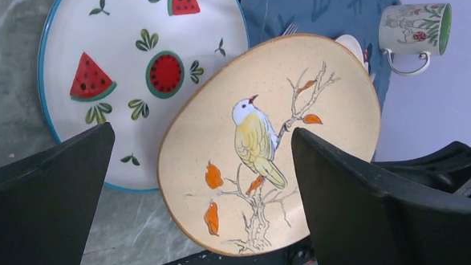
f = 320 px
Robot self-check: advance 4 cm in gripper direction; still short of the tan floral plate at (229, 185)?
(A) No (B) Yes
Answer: A
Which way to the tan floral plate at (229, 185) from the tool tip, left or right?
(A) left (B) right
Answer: B
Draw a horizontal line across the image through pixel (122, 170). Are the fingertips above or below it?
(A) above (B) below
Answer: A
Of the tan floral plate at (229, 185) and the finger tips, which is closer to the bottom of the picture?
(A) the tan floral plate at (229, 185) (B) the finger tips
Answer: A
